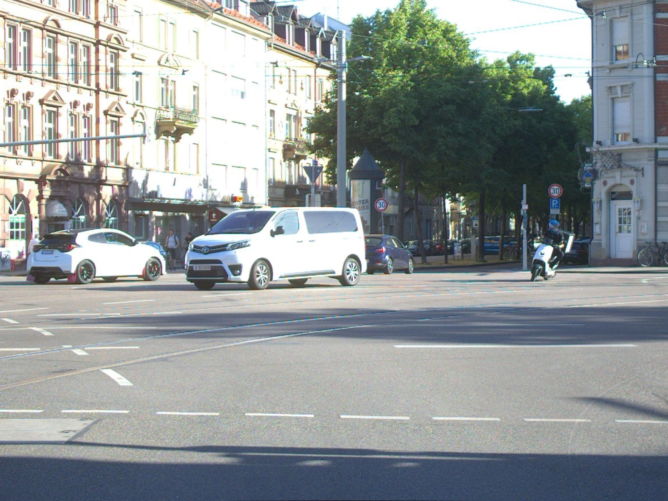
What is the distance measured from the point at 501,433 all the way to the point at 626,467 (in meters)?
1.51

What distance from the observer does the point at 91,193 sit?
235 ft

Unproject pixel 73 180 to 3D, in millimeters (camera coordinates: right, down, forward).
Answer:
(-12610, -3389, 69237)

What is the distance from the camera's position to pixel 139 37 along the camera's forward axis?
7670 cm

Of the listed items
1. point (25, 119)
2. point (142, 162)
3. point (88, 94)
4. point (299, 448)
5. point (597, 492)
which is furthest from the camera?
point (142, 162)

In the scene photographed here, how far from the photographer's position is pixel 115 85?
242 feet

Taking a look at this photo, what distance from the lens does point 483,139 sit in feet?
227

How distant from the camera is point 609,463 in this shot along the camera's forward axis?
9163 mm

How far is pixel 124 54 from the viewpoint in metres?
75.2

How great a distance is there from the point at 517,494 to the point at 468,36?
63515mm

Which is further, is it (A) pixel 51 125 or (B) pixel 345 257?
(A) pixel 51 125

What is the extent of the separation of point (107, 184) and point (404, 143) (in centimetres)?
1605

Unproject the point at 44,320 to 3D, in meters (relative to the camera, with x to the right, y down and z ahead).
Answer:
(-4.29, 1.04, 21.20)

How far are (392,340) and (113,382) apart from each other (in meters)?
5.53

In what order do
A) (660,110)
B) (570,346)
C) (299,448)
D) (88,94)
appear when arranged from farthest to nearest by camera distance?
(88,94)
(660,110)
(570,346)
(299,448)

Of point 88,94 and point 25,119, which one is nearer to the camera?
point 25,119

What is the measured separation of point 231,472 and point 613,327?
1230 cm

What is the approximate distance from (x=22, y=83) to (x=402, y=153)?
60.8 feet

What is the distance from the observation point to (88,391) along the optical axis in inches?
485

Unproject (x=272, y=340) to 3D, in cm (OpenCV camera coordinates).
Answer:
(-76, 109, 1756)

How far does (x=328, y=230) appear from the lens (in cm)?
3325

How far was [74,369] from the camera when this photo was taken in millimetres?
14077

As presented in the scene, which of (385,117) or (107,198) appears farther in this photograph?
(107,198)
